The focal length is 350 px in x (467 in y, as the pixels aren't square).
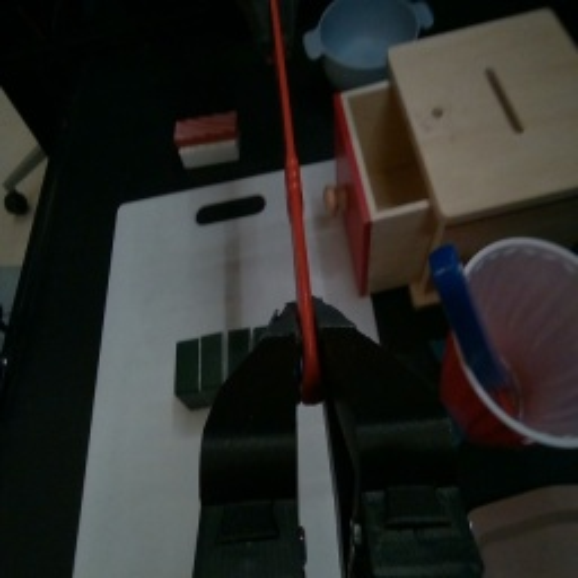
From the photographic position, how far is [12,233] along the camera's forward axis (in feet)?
4.428

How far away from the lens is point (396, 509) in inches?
2.75

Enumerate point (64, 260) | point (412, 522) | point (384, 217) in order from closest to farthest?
point (412, 522), point (384, 217), point (64, 260)

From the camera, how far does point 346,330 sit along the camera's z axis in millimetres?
113

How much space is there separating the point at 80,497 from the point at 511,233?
0.392m

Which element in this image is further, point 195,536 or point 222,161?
point 222,161

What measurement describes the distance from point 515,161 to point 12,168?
5.672 feet

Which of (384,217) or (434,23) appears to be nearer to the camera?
(384,217)

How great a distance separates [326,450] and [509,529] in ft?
0.456

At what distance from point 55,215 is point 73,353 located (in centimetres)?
15.1

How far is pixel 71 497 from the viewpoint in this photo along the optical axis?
296 millimetres

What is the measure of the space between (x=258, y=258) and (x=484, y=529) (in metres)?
0.262

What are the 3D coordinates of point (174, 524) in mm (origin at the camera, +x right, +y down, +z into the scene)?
(-93, 141, 281)

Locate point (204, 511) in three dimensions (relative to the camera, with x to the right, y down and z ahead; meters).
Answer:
(-0.018, 0.034, 0.071)

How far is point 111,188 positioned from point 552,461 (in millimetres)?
491

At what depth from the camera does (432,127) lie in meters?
0.286

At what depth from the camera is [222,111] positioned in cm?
46.2

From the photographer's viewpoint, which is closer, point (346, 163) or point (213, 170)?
point (346, 163)

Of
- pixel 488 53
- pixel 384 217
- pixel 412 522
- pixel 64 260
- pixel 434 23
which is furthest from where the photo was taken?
pixel 434 23

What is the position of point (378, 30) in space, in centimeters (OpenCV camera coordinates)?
(12.0, -26.8, 48.4)

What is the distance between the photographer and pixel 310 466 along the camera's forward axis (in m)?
0.289

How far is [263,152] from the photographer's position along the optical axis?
0.428 metres

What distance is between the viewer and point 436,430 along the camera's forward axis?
0.072 metres
